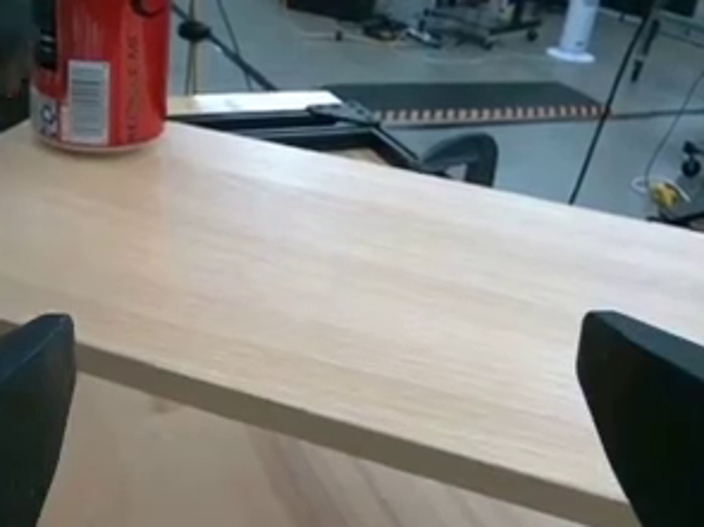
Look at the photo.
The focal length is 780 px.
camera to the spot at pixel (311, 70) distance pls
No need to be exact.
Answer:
It's 365 centimeters away.
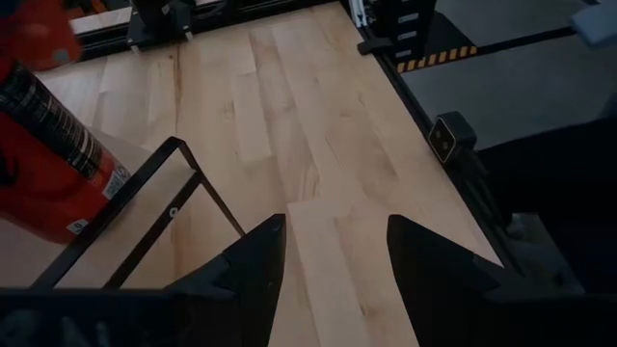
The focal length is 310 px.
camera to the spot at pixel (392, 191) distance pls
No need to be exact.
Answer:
It's 37 centimeters away.
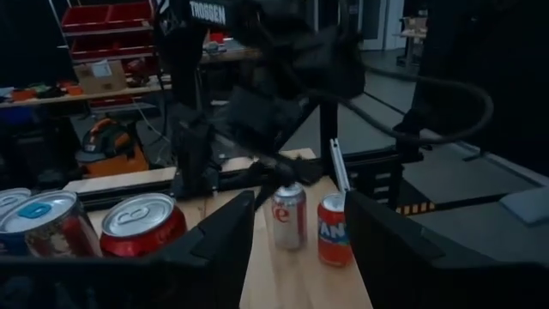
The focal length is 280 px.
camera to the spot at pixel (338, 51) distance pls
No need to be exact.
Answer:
It's 27 centimeters away.
